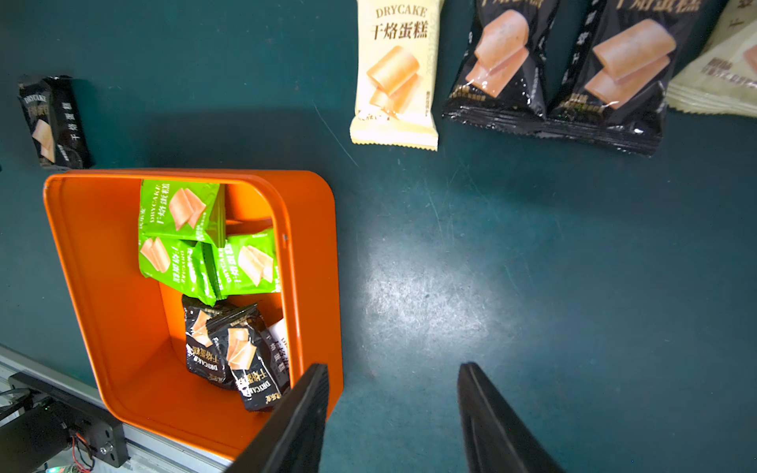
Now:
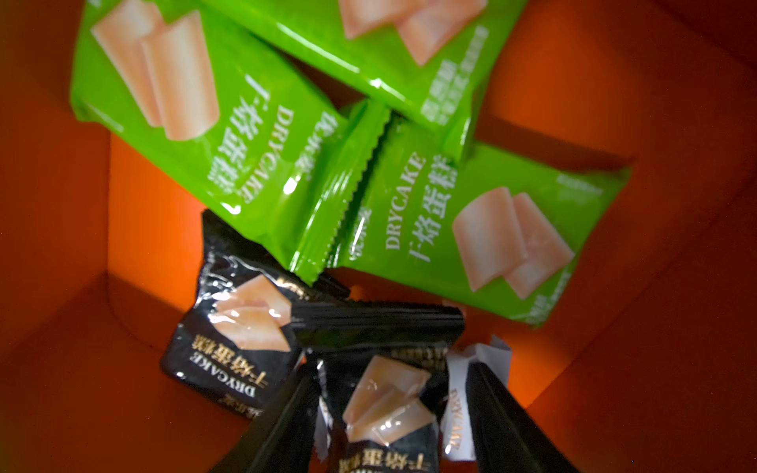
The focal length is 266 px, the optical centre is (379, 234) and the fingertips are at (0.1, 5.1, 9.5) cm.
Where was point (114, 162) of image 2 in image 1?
[161, 288]
